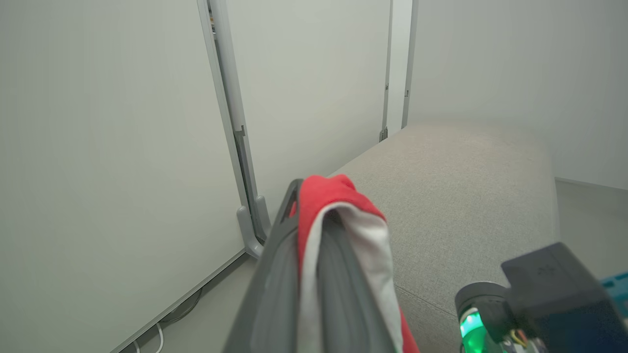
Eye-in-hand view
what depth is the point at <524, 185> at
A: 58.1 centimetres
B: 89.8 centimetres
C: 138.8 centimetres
A
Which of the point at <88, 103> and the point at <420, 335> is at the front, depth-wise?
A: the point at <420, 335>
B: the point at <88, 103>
A
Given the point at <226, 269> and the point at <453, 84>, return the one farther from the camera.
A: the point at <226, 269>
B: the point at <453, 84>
B
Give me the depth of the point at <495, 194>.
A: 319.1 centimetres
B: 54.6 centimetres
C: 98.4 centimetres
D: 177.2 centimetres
B
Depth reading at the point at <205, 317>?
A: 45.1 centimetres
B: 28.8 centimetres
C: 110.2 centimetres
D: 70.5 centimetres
D
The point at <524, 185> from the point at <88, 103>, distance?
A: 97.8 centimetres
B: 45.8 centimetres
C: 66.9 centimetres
A
